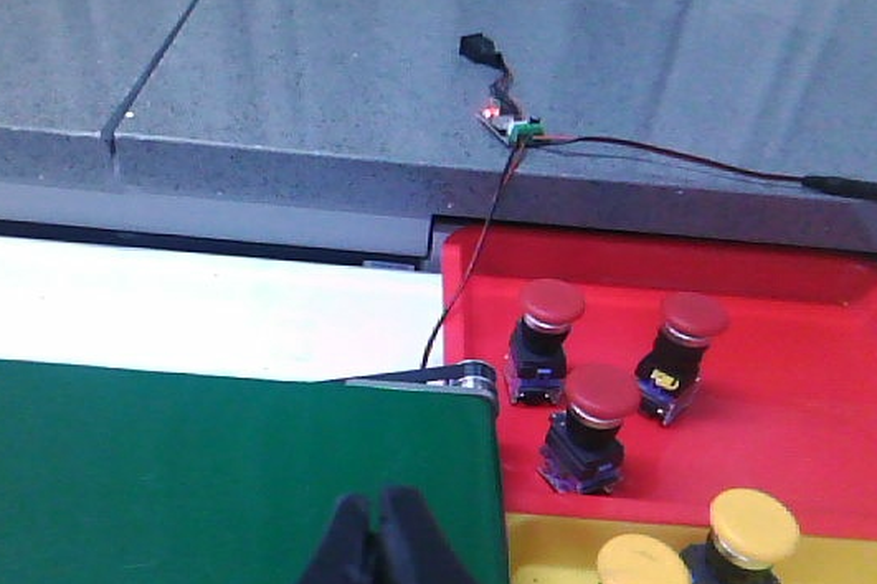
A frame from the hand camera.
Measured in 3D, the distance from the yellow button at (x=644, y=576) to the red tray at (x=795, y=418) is 24cm.
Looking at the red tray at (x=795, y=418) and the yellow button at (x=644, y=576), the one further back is the red tray.
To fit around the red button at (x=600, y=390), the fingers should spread 3cm.
